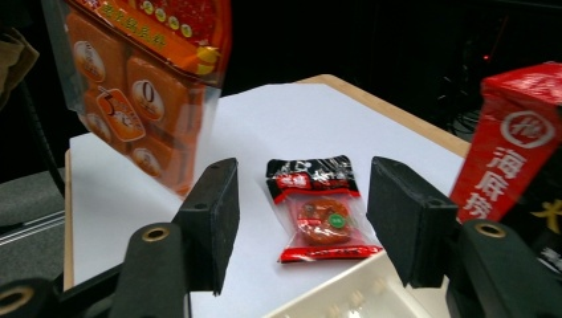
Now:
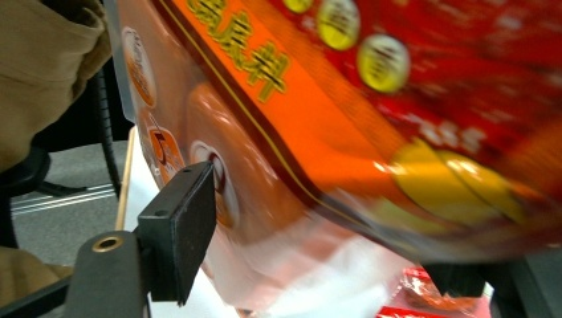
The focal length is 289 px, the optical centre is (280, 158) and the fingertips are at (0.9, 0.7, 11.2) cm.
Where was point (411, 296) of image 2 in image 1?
[305, 236]
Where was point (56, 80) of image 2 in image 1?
out of view
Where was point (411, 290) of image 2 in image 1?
[304, 233]
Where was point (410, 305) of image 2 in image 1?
[306, 243]
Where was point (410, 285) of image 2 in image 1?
[303, 229]
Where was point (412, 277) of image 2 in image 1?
[305, 224]
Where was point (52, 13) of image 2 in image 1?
out of view
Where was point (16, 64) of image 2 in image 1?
out of view
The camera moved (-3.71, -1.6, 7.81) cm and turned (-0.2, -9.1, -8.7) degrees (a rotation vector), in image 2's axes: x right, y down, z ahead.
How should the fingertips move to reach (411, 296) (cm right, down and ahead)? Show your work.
Match in image 1: (305, 236)
Lens distortion: small
With the camera's turn undone = (305, 236) rotated by (0.2, 9.1, 8.7) degrees = (340, 243)
Disparity in x = 340 − 411 = -71 px
Pixels from centre = 340 − 280 = 60 px
Depth = (focal length × move right − pixels from centre × move ahead) ÷ disparity = (289 × (-3.71) − 60 × 7.81) ÷ (-71) = (-1072.19 − 468.6) ÷ (-71) = -1540.79 ÷ (-71) = 21.7 cm
Right of the camera = (x − centre x) × depth ÷ focal length = (411 − 280) × 21.7 ÷ 289 = 9.8 cm
Down from the camera = (y − centre y) × depth ÷ focal length = (296 − 158) × 21.7 ÷ 289 = 10.4 cm
Offset = (right, down, depth) − fingertips = (9.8, 10.4, 21.7) − (0.9, 0.7, 11.2) = (8.9, 9.7, 10.5) cm
Is that point where the fingertips would close? no
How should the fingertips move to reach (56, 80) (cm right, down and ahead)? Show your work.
Match in image 1: out of view, so can't triangulate
Estimated depth ≈ 24.8 cm
Right of the camera ≈ -19.5 cm
Down from the camera ≈ -6.8 cm
Offset = (right, down, depth) − fingertips = (-19.5, -6.8, 24.8) − (0.9, 0.7, 11.2) = (-20.4, -7.5, 13.6) cm
Is that point where the fingertips would close? no
